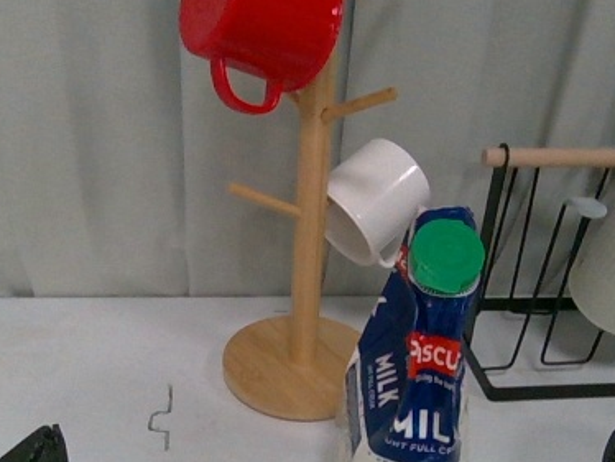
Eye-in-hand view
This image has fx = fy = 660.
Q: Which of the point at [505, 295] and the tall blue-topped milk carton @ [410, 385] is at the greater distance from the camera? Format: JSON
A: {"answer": "point at [505, 295]"}
